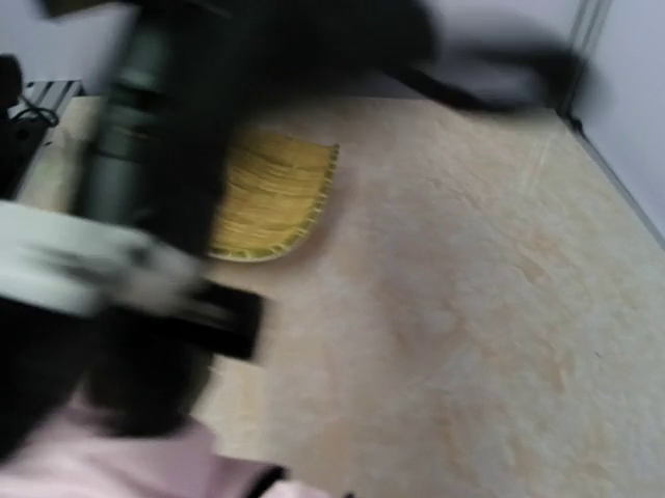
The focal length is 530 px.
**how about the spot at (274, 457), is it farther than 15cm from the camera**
yep

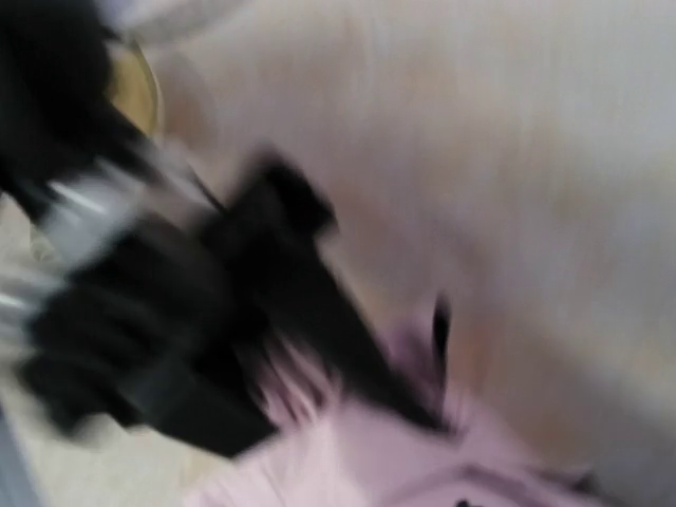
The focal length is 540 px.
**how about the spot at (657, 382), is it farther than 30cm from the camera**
nope

